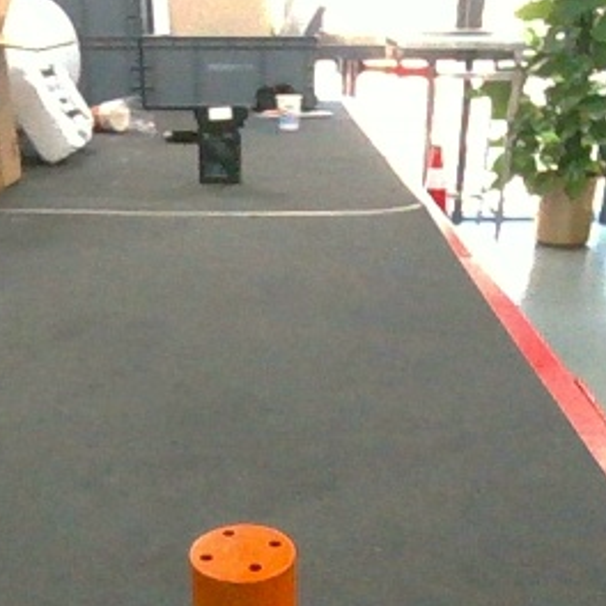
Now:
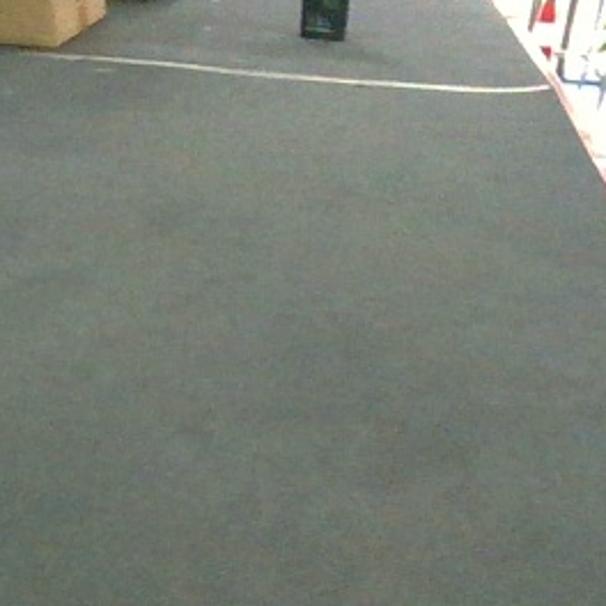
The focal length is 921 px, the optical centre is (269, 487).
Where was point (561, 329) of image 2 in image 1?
[426, 386]
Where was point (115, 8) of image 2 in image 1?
[32, 171]
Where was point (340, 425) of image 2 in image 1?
[224, 472]
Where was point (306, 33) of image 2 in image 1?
[204, 179]
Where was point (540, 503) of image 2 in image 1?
[401, 515]
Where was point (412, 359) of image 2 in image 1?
[291, 418]
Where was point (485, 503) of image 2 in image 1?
[352, 519]
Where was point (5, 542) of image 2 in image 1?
out of view
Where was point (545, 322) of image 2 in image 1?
[412, 382]
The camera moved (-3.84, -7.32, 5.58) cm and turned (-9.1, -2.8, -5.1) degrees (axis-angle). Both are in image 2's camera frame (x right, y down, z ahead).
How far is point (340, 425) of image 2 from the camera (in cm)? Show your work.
Same point in image 1: (224, 472)
Lens distortion: small
With the camera's turn undone = (224, 472) rotated by (9.1, 2.8, 5.1) degrees = (277, 322)
Shift in y = 322 - 425 = -103 px
Pixels from centre = 322 - 487 = -165 px
Depth = (focal length × move down - pixels from centre × move ahead) / shift = (921 × (-7.32) - (-165) × 5.58) / (-103) = (-6741.72 - (-920.7)) / (-103) = -5821.02 / (-103) = 56.5 cm
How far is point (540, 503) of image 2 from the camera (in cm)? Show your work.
Same point in image 1: (401, 515)
Lens distortion: small
With the camera's turn undone = (401, 515) rotated by (9.1, 2.8, 5.1) degrees = (452, 382)
Shift in y = 382 - 503 = -121 px
Pixels from centre = 382 - 487 = -105 px
Depth = (focal length × move down - pixels from centre × move ahead) / shift = (921 × (-7.32) - (-105) × 5.58) / (-121) = (-6741.72 - (-585.9)) / (-121) = -6155.82 / (-121) = 50.9 cm
